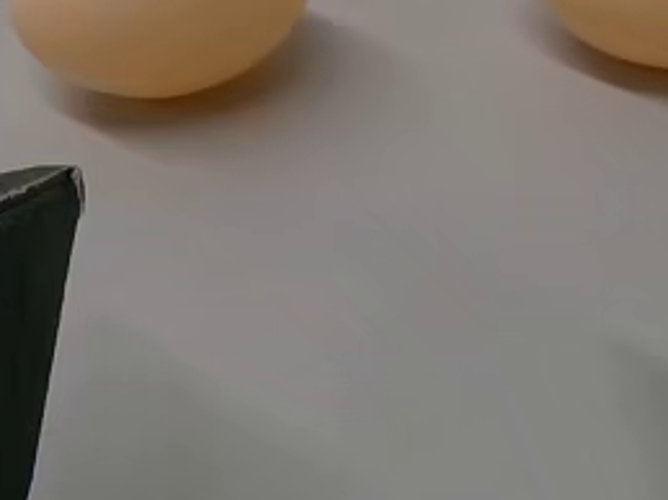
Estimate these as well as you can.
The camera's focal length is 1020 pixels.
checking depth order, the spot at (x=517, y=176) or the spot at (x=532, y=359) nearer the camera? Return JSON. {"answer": "spot at (x=532, y=359)"}
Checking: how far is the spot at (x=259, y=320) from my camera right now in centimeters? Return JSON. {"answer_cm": 13.3}
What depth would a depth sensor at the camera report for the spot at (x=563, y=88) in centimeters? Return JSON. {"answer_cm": 17.2}
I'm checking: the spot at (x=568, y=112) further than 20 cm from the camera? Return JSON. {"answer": false}
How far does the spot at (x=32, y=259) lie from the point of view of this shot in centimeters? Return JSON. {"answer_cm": 8.6}
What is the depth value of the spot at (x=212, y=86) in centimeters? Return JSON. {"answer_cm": 17.0}
